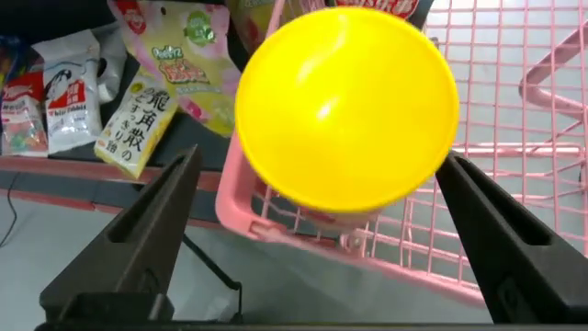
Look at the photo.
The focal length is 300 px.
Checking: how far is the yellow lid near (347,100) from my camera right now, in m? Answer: 0.090 meters
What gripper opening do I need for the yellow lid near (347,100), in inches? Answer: 2.5 inches
